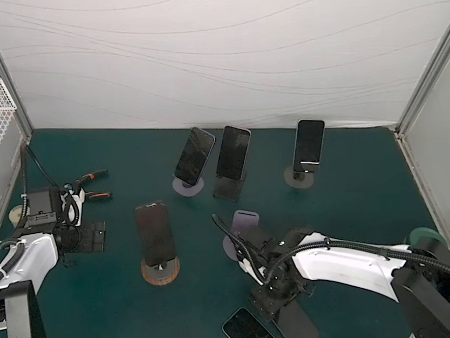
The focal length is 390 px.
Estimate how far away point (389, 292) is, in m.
0.510
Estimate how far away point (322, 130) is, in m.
1.035
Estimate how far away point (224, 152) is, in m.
1.047
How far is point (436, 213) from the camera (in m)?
1.108
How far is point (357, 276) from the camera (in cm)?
54.9
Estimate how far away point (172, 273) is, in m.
0.928
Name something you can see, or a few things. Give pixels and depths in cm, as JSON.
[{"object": "black phone", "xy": [192, 161], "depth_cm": 129.7}, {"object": "black phone", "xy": [310, 137], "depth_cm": 105.3}, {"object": "purple stand", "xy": [183, 188], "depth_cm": 110.6}, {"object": "black phone", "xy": [232, 156], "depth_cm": 104.0}, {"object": "wooden base phone stand", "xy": [164, 274], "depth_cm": 93.0}, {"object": "grey stand", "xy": [297, 179], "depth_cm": 112.9}]
